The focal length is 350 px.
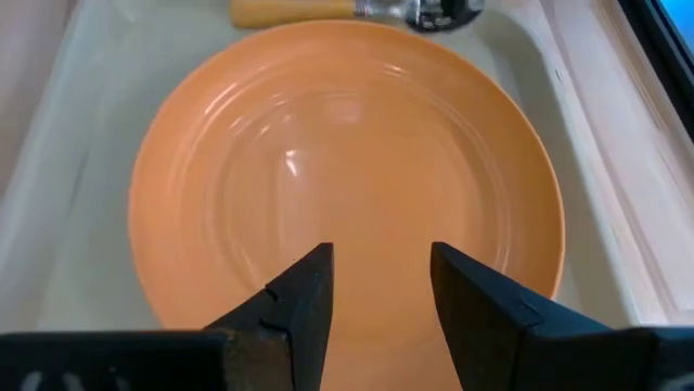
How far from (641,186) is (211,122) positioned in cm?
32.7

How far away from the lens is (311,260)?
9.1cm

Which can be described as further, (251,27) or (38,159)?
(251,27)

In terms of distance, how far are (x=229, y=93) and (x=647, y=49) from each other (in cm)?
39.5

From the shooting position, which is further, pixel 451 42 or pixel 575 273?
pixel 451 42

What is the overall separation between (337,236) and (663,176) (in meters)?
0.27

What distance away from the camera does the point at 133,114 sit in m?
0.23

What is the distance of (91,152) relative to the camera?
0.717 feet

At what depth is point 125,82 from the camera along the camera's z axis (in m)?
0.24

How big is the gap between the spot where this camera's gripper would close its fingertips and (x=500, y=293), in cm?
4.2

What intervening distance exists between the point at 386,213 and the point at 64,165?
199 mm

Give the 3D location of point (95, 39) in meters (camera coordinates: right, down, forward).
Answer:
(-0.176, -0.107, 0.238)

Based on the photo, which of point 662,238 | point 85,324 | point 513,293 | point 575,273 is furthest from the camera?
point 662,238

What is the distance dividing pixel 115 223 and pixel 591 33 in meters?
0.44

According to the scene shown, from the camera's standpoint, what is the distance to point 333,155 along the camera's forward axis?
9.41 inches

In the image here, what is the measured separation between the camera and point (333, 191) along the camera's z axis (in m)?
0.23

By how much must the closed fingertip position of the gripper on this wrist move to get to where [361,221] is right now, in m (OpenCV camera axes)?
(-0.005, -0.003, 0.115)

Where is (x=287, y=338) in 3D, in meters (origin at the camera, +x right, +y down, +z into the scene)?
(-0.011, 0.023, 0.057)

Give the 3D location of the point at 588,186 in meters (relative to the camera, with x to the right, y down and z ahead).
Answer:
(0.160, -0.007, 0.239)

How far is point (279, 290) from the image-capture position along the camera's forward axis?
0.07 meters

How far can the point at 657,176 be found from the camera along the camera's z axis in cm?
28.4

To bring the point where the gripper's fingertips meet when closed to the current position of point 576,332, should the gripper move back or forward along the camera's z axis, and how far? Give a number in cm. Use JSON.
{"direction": "back", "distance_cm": 5.3}

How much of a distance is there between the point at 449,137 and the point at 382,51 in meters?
0.08

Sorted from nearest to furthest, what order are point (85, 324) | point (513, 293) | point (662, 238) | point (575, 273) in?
point (513, 293) → point (85, 324) → point (575, 273) → point (662, 238)

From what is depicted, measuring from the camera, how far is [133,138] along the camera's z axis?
0.743 ft

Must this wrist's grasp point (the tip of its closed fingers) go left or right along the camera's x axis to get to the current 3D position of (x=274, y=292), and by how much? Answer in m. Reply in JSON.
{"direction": "left", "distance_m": 0.027}

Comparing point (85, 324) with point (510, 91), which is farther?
point (510, 91)
